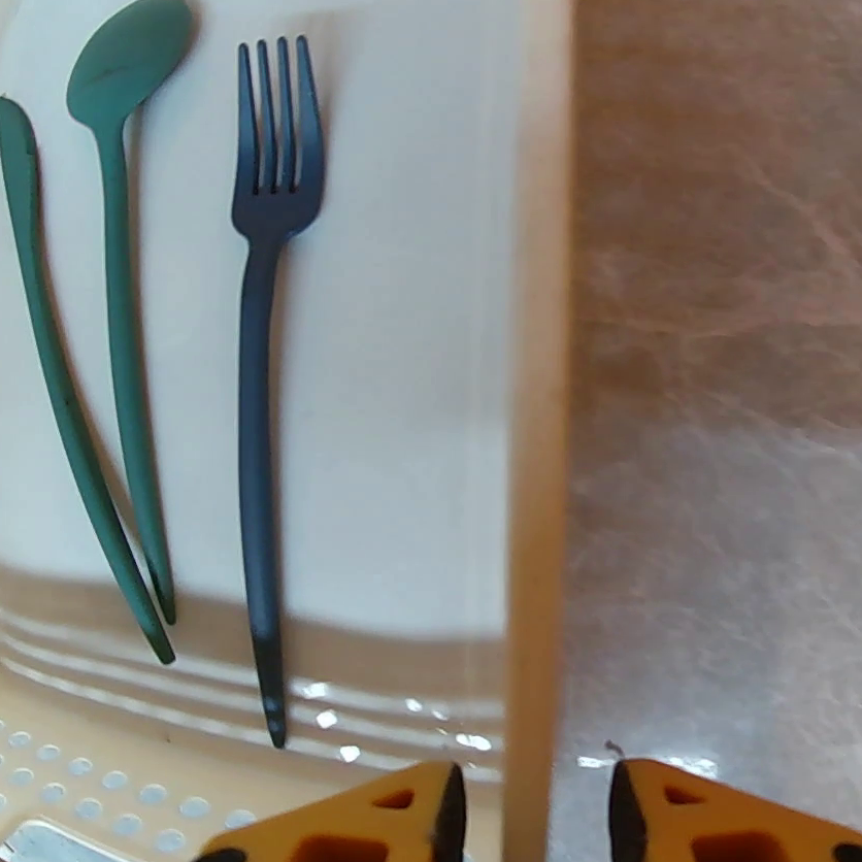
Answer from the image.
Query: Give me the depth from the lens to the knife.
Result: approximately 15.7 cm
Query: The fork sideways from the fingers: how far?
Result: left 6.3 cm
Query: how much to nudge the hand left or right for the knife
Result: left 13.7 cm
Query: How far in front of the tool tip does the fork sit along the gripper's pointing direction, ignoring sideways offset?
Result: approximately 8.5 cm
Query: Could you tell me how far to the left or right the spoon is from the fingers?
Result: left 10.8 cm
